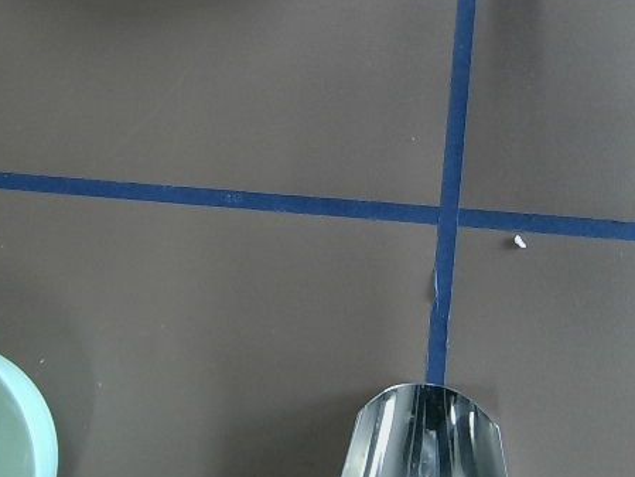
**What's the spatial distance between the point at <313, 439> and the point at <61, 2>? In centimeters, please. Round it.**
29 cm.

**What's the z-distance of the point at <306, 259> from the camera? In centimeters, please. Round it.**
36 cm.

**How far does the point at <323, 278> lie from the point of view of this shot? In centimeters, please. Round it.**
36 cm.

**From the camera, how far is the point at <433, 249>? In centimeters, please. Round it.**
35 cm.

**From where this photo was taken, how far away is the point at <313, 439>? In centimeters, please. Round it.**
35 cm.

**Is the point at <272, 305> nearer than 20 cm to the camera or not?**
No.

